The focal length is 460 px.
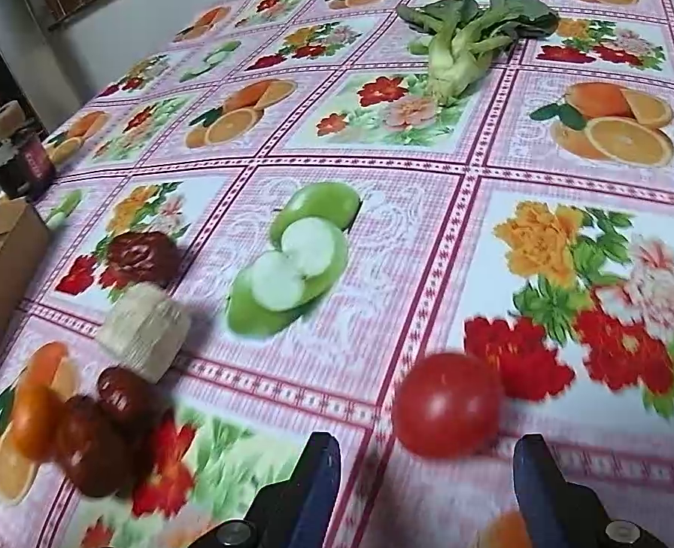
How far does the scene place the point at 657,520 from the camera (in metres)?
0.092

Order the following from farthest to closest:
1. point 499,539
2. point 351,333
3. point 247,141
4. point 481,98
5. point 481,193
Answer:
point 247,141 > point 481,98 > point 481,193 > point 351,333 > point 499,539

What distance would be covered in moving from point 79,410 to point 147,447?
0.101 feet

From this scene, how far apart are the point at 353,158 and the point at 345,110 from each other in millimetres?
57

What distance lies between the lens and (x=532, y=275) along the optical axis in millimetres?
158

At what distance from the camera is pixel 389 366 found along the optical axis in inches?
6.00

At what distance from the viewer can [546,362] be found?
135mm

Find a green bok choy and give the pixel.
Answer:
(465,34)

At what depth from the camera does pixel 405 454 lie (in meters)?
0.131

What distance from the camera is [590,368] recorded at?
0.422 ft

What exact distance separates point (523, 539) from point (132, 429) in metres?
0.139

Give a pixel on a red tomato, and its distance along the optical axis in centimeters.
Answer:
[447,404], 11.4 centimeters

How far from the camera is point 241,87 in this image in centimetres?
35.6

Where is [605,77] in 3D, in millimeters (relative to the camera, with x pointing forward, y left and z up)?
(237, -161, 130)

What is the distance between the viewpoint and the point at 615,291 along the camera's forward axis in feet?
0.469

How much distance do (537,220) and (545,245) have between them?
1.4cm

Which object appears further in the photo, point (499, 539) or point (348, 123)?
point (348, 123)

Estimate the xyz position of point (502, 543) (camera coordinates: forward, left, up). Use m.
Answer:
(0.105, -0.043, -0.073)

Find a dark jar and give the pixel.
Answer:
(21, 162)

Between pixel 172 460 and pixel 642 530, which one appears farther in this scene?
pixel 172 460
